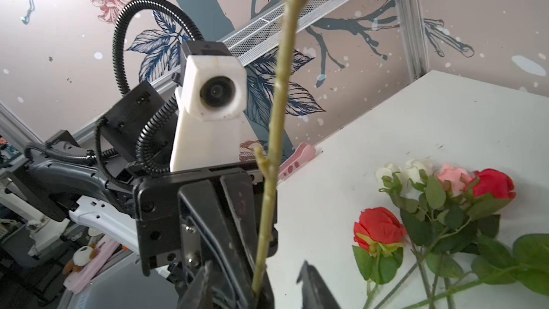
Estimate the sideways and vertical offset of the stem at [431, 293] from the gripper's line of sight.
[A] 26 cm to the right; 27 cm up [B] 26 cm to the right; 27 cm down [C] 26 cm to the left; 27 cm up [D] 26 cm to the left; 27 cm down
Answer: [B]
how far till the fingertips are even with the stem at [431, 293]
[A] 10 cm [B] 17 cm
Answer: [B]
